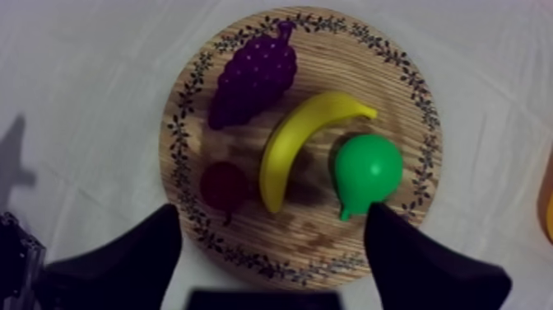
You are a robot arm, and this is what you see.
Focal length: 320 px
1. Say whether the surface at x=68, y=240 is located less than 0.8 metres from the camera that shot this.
yes
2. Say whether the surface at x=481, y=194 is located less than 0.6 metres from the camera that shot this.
yes
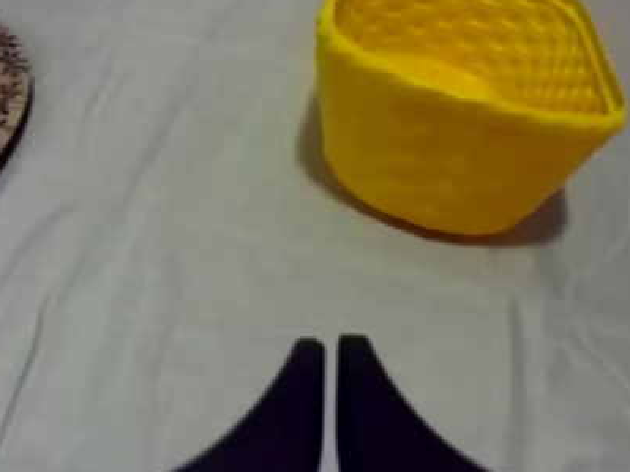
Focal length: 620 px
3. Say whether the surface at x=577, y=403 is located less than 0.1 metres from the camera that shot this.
no
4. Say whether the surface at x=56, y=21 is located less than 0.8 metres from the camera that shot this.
yes
